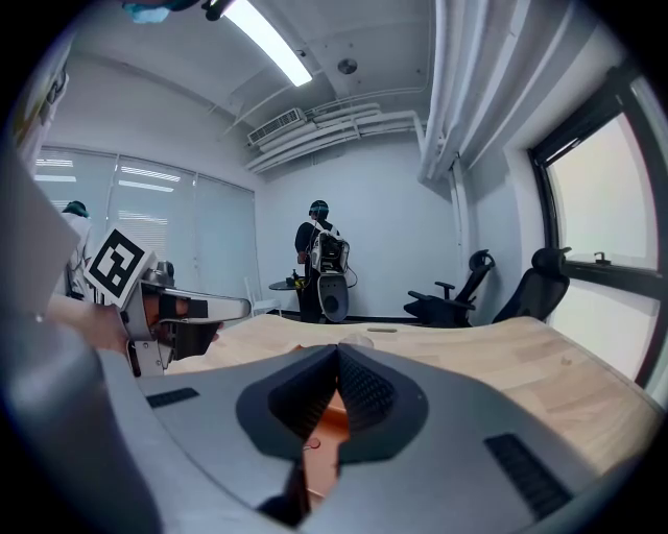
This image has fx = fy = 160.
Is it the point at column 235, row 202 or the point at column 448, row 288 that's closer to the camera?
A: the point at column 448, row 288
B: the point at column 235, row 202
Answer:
A: the point at column 448, row 288
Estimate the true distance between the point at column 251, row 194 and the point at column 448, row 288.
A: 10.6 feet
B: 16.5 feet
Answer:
A: 10.6 feet
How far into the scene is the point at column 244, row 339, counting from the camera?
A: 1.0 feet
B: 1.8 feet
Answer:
B: 1.8 feet
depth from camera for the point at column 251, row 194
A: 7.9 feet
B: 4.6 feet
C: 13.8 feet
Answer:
A: 7.9 feet
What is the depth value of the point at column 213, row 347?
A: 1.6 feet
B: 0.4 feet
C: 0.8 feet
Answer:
A: 1.6 feet
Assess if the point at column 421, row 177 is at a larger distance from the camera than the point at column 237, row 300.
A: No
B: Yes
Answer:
B: Yes
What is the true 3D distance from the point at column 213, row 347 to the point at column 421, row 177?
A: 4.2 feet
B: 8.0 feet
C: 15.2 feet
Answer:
B: 8.0 feet
